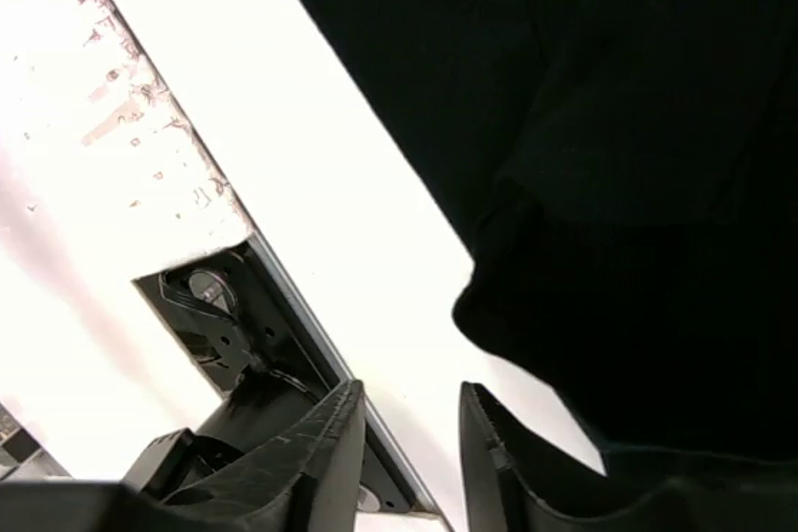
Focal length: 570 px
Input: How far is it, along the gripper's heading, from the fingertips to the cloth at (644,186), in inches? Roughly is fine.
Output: 2 inches.
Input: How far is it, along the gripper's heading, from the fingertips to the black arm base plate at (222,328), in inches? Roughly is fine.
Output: 5 inches.
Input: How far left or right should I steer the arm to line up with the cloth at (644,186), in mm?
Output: 64 millimetres right.
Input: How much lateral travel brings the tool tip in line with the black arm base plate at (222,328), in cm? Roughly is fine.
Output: 10 centimetres left.
